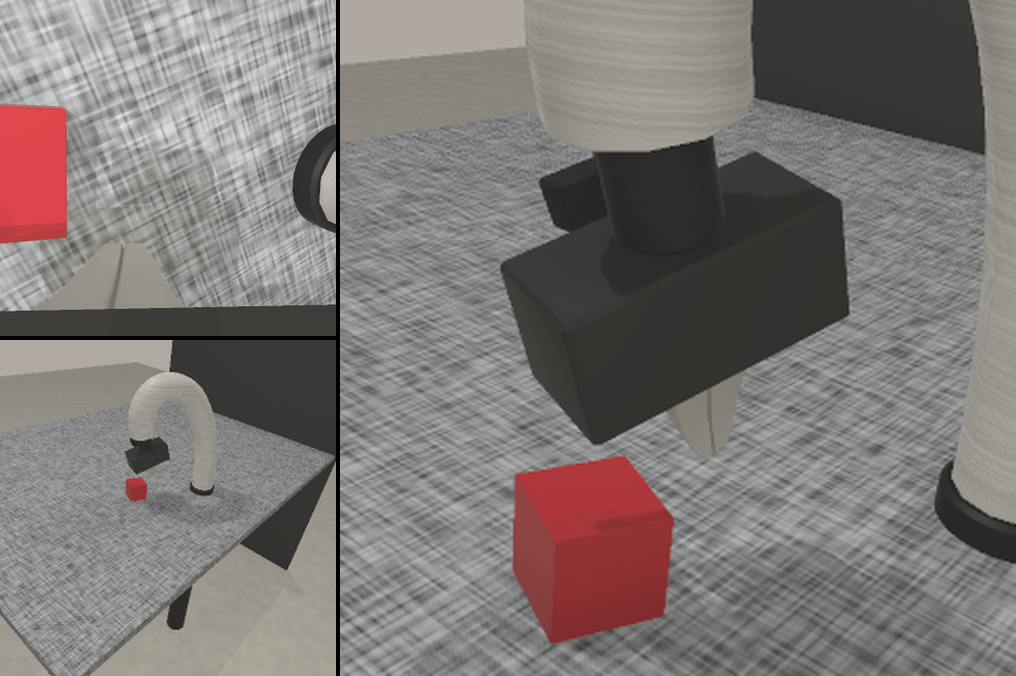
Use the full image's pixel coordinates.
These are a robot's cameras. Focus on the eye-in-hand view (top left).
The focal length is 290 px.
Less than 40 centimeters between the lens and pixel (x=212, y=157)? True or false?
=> true
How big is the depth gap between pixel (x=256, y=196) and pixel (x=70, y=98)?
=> Roughly 6.8 centimeters farther from the camera.
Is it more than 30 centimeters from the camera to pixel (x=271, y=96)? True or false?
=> false
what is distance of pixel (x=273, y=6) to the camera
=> I'd estimate 20.4 centimeters.
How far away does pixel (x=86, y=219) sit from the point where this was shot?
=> It's roughly 18.6 centimeters from the lens.
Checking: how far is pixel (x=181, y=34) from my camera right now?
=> Its depth is about 18.4 centimeters.
